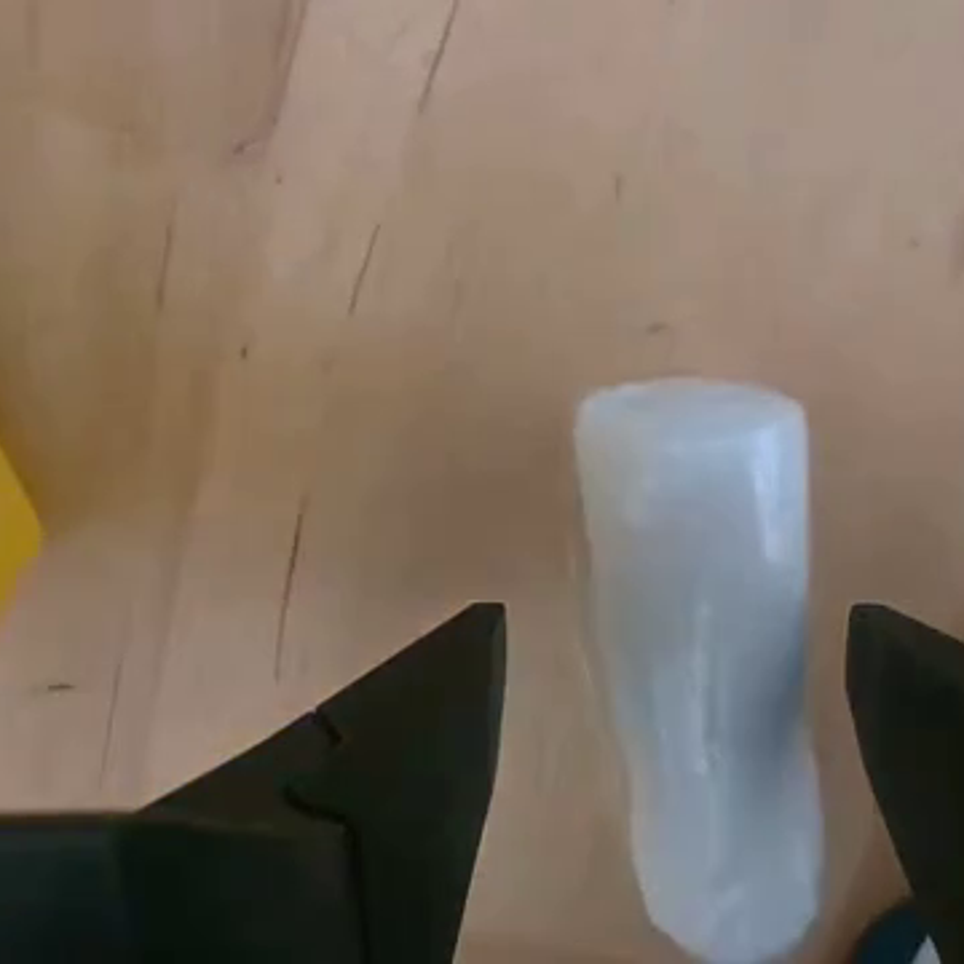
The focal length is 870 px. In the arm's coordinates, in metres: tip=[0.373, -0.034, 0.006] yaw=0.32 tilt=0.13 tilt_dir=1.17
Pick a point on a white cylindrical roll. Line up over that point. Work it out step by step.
White cylindrical roll: at (689, 445)
Spot straight below the gripper: (694, 634)
Error right in the image: about -0.003 m
Error up in the image: about 0.026 m
Image right, in the arm's axes = (cos(yaw), sin(yaw)) = (cos(0.32), sin(0.32)) = (0.949, 0.315)
Image up, in the arm's axes = (-sin(yaw), cos(yaw)) = (-0.315, 0.949)
Move = error right * image right + error up * image up = -0.003 * (0.949, 0.315) + 0.026 * (-0.315, 0.949) = (-0.011, 0.024) m
New position = tip + move = (0.373, -0.034) + (-0.011, 0.024) = (0.362, -0.010) m
Length of the move = sqrt((-0.011)^2 + 0.024^2) = 0.026 m
Lined up before the move (within 0.02 m)? 0.026 >= 0.02, so no
